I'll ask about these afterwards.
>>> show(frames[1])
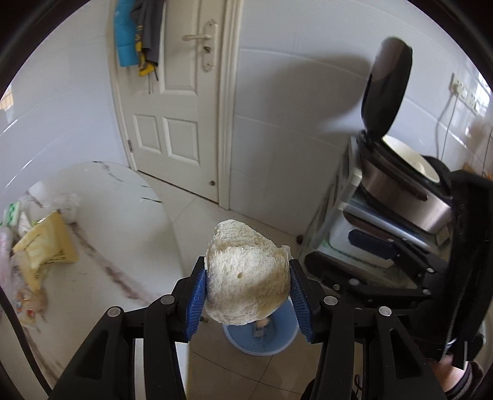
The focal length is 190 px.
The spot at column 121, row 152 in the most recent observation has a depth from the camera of 123 cm.
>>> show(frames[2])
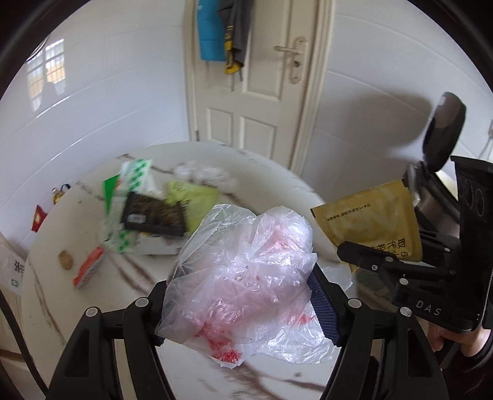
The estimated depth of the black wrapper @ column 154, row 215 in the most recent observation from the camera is 23 cm.
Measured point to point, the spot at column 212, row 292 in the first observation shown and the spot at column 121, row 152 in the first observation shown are 154 cm apart.
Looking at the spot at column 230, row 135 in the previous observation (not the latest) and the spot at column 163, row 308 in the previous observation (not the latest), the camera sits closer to the spot at column 163, row 308 in the previous observation (not the latest).
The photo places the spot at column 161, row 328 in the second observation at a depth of 7 cm.
